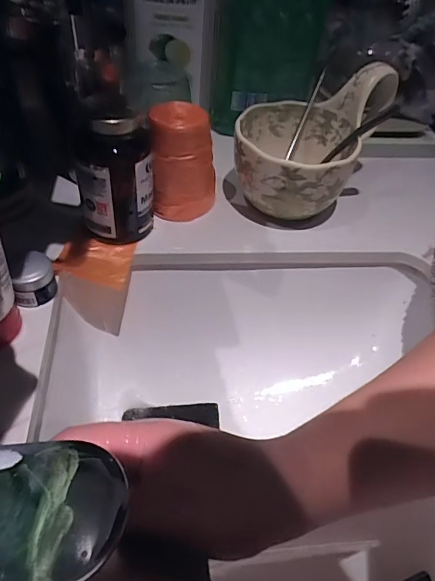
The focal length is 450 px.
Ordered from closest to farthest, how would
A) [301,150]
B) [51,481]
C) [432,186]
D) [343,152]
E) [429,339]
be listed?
[51,481], [429,339], [343,152], [301,150], [432,186]

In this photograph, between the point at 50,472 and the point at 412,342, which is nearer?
the point at 50,472

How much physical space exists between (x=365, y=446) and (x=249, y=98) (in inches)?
15.51

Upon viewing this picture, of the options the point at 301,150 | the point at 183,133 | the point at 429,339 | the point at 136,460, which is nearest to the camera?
the point at 136,460

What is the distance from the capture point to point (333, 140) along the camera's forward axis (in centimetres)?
43.9

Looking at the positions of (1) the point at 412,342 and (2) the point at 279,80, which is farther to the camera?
(2) the point at 279,80

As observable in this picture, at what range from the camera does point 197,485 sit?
22.9 cm

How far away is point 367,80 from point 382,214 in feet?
0.43

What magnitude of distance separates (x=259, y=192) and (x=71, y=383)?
0.823 ft

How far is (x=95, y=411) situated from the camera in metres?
0.43

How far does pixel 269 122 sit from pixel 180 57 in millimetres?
120

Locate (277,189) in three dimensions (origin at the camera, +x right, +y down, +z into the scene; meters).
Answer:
(0.053, -0.088, 0.388)

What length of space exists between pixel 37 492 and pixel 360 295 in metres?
0.37

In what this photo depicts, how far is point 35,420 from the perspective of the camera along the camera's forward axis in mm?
285

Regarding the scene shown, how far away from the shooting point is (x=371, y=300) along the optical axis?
1.467ft

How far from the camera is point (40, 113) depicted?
0.41 m

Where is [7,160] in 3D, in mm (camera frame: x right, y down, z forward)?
(-179, -111, 380)

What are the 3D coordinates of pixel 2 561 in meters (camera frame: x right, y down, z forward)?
(-0.062, 0.078, 0.129)

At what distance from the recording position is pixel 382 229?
0.45 meters

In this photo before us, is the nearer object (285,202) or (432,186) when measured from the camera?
(285,202)

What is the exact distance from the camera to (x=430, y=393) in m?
0.26

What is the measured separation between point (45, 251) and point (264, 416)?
0.845 feet

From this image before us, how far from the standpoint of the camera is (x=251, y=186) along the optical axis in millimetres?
404
